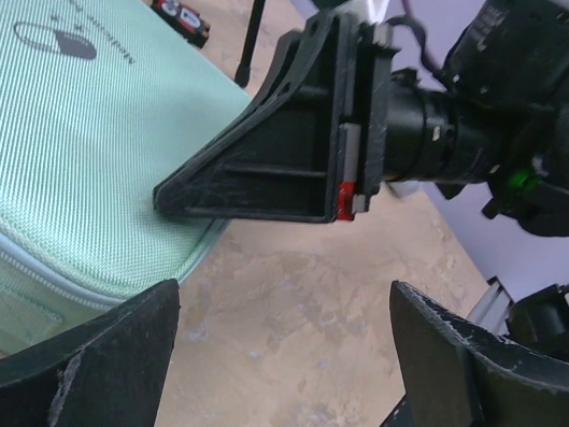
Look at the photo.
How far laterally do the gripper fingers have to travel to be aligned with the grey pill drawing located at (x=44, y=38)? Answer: Left: 12.7 cm.
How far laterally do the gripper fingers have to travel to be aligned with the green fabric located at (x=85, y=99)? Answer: Left: 10.4 cm.
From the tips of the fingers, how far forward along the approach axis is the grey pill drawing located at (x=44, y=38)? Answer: Around 13.6 cm.
